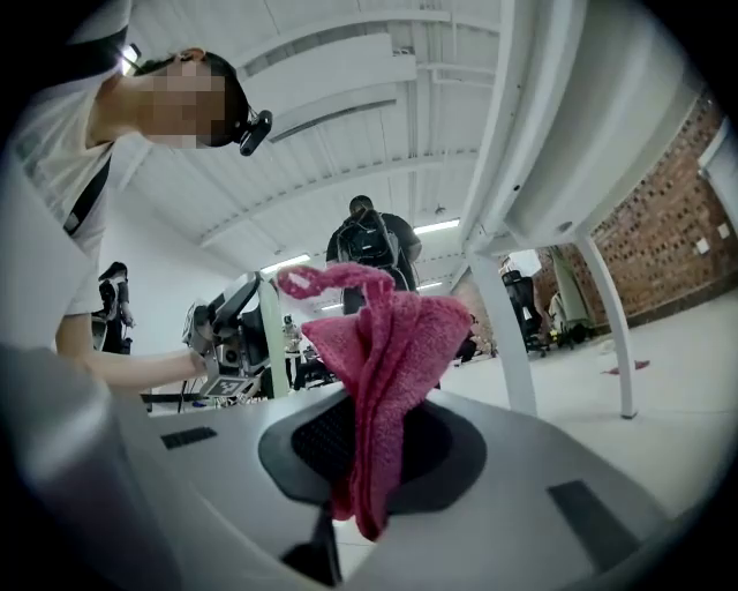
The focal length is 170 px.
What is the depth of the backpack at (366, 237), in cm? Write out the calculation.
True size ~ 35.8 cm
Endpoints: (337, 232), (398, 243)
Size in pixels = sqrt((398 - 337)**2 + (243 - 232)**2) = 62 px
Distance from the camera = focal length * true size / size in pixels = 170 * 35.8 / 62 = 98.2 cm
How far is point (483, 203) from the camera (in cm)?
31.6
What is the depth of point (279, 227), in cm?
293.2
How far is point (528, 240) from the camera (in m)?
0.28
